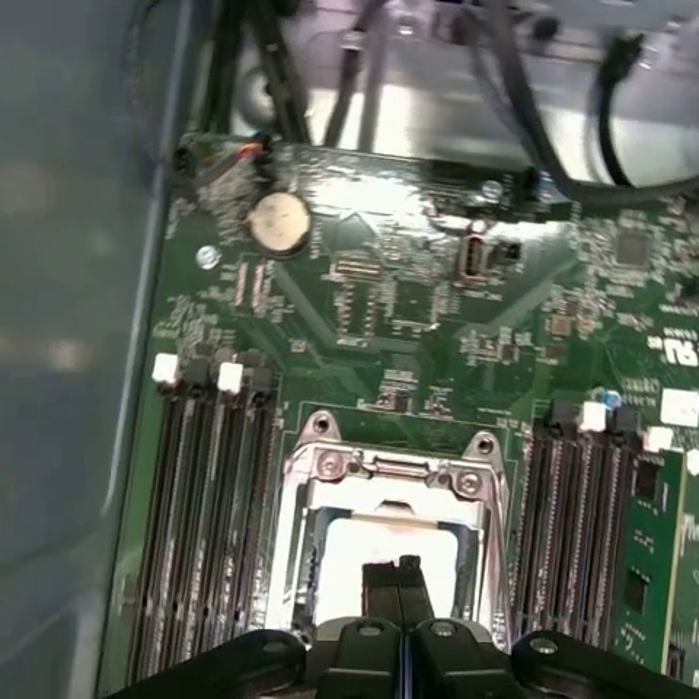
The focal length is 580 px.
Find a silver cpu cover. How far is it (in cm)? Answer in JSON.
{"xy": [358, 503], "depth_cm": 18.8}
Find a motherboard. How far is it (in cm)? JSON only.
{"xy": [462, 370], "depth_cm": 19.8}
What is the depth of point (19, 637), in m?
0.145
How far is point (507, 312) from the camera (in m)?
0.200
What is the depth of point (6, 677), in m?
0.142
